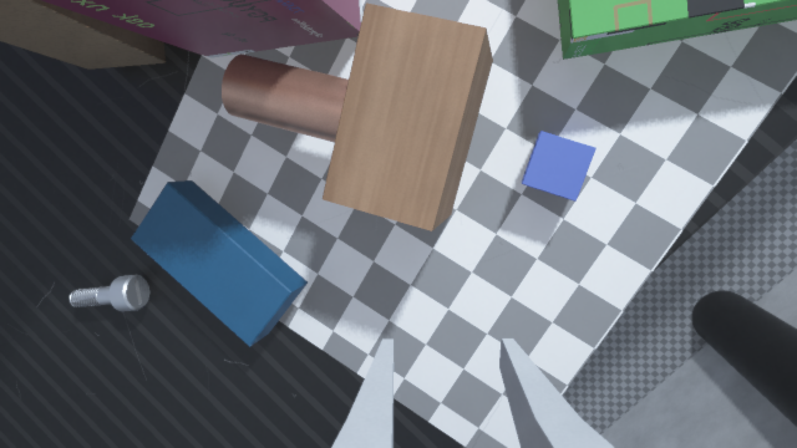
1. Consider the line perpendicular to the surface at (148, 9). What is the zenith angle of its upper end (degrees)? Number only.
90
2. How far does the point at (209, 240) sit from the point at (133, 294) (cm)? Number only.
7
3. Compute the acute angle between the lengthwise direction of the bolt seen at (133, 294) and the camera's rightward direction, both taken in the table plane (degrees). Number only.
9
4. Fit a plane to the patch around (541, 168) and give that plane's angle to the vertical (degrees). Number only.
90
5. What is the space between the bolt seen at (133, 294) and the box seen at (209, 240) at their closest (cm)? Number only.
3
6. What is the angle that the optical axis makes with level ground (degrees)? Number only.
75
